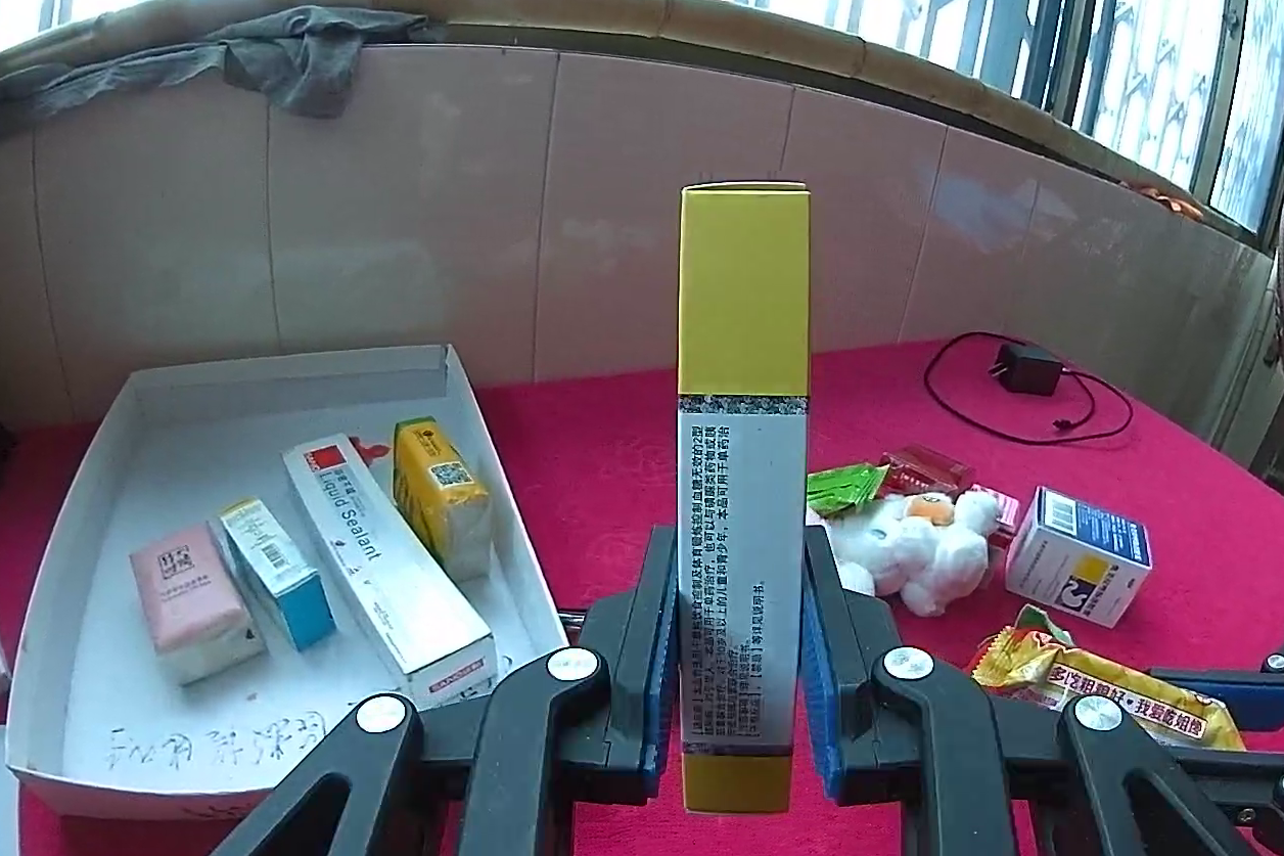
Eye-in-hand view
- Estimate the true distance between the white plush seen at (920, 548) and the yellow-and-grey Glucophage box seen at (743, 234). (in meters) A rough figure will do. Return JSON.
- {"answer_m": 0.24}
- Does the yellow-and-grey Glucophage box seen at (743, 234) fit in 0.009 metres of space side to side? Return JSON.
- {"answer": false}
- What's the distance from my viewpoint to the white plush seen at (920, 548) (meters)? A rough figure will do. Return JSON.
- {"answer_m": 0.30}
